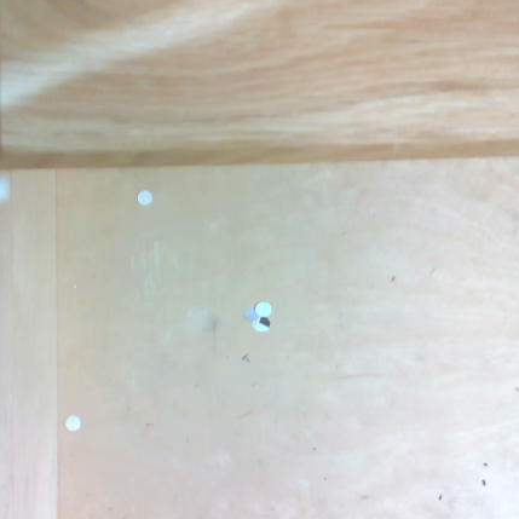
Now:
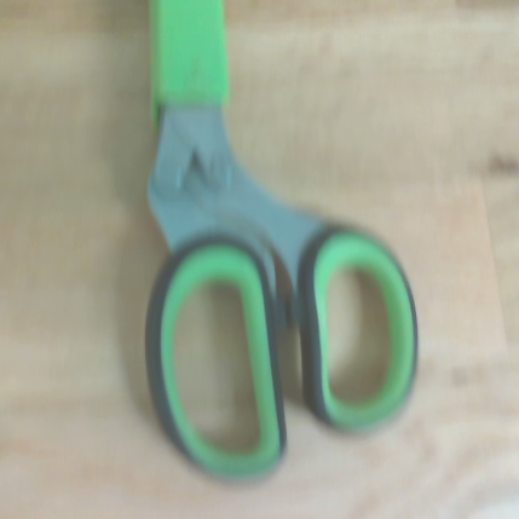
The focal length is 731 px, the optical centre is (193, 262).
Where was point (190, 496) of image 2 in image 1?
out of view
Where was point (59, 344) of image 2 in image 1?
out of view
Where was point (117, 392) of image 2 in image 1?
out of view
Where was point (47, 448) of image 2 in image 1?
out of view
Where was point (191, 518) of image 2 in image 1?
out of view
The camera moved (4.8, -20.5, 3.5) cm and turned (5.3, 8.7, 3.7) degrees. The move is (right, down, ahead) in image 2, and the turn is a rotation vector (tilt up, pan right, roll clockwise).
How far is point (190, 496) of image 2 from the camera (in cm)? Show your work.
In image 1: out of view, so can't triangulate
Estimated depth: about 20.2 cm
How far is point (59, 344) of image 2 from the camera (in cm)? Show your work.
In image 1: out of view, so can't triangulate
Estimated depth: about 20.4 cm
